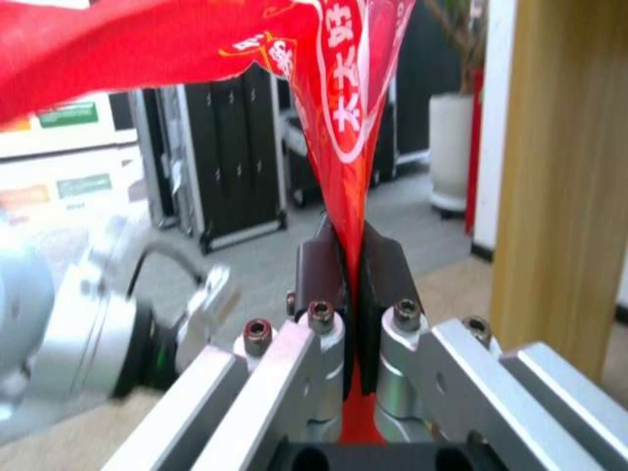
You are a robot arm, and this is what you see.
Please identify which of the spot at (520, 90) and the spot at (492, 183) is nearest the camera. The spot at (520, 90)
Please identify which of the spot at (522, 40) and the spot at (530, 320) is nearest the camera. The spot at (522, 40)
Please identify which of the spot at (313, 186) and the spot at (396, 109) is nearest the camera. The spot at (313, 186)
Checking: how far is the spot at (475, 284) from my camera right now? ~136 centimetres
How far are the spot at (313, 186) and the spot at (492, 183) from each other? ~113 centimetres
